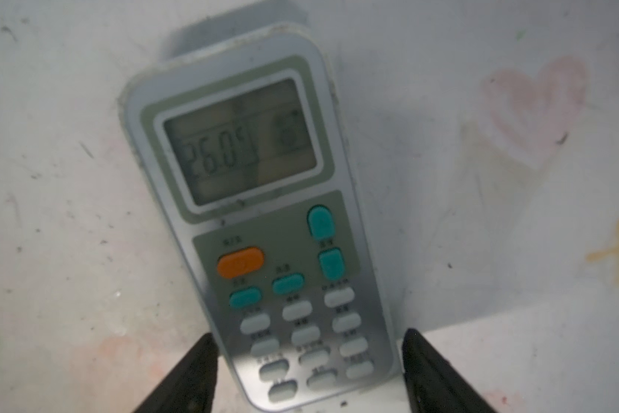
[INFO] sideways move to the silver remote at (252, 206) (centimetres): left: 1.4
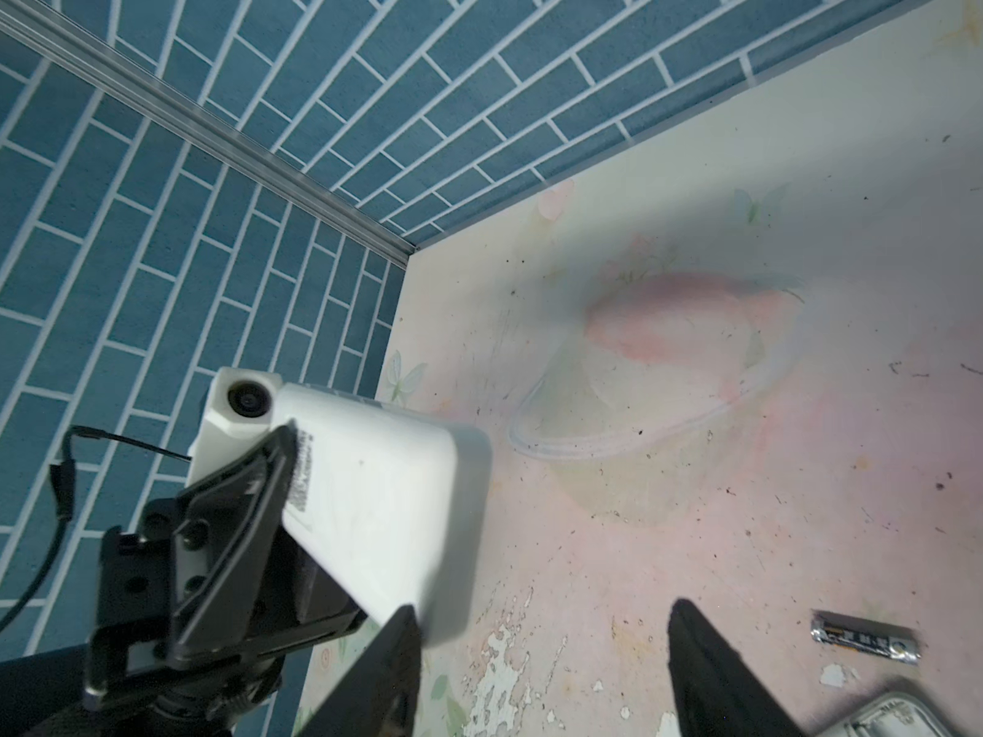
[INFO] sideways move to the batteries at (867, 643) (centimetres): right: 16.8
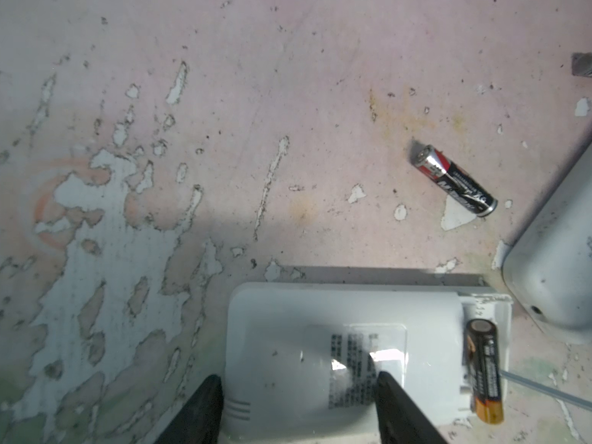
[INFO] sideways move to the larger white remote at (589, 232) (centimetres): right: 14.1
